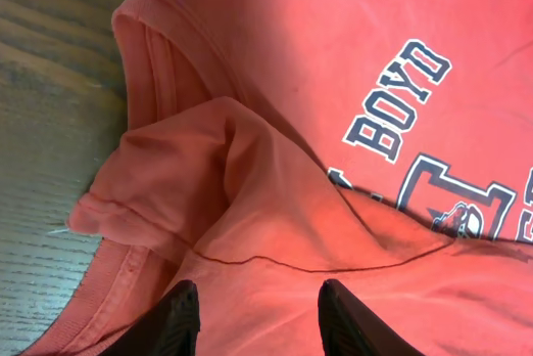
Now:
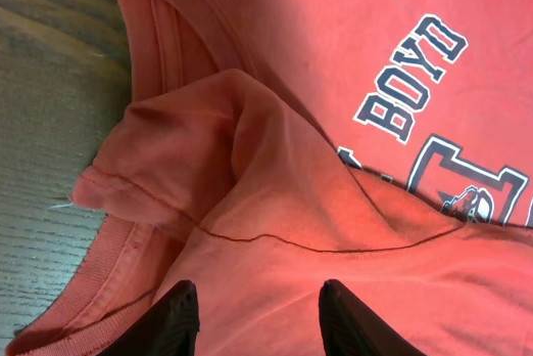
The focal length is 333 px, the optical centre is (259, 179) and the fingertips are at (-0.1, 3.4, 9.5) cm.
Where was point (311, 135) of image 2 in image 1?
[301, 158]
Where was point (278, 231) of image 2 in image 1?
[270, 253]
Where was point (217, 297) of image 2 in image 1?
[212, 319]
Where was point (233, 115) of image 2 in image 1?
[225, 140]
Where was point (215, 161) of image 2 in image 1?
[209, 185]
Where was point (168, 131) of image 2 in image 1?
[163, 158]
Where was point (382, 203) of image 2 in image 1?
[372, 221]
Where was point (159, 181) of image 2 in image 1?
[154, 206]
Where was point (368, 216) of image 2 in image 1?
[358, 235]
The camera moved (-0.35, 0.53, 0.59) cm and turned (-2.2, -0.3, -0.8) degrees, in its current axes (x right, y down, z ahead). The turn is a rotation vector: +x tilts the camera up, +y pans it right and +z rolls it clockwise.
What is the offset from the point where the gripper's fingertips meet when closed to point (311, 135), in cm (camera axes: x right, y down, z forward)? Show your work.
Same point in image 1: (301, 158)
Lens distortion: small
With the camera's turn undone = (301, 158) rotated by (2.2, 0.3, 0.8) degrees = (303, 146)
Parallax in y = 146 - 135 = 11 px
Pixels from centre = 146 - 179 = -33 px
Depth = (focal length · move down - pixels from centre · move ahead) / parallax = (333 · 0.53 - (-33) · 0.59) / 11 = (176.49 - (-19.47)) / 11 = 195.96 / 11 = 17.8 cm
Right of the camera = (x - centre x) · depth / focal length = (311 - 259) · 17.8 / 333 = 2.8 cm
Down from the camera = (y - centre y) · depth / focal length = (135 - 179) · 17.8 / 333 = -2.4 cm
Offset = (right, down, depth) - fingertips = (2.8, -2.4, 17.8) - (-0.1, 3.4, 9.5) = (2.9, -5.8, 8.3) cm
Between the fingers? no
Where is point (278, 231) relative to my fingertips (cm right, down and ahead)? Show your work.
Same point in image 1: (270, 253)
Lens distortion: small
With the camera's turn undone = (270, 253) rotated by (2.2, 0.3, 0.8) degrees = (271, 240)
Parallax in y = 240 - 231 = 9 px, too small to triangulate
Estimated depth ≈ 16.3 cm
Right of the camera = (x - centre x) · depth / focal length = (278 - 259) · 16.3 / 333 = 0.9 cm
Down from the camera = (y - centre y) · depth / focal length = (231 - 179) · 16.3 / 333 = 2.5 cm
Offset = (right, down, depth) - fingertips = (0.9, 2.5, 16.3) - (-0.1, 3.4, 9.5) = (1.0, -0.9, 6.8) cm
Between the fingers? no
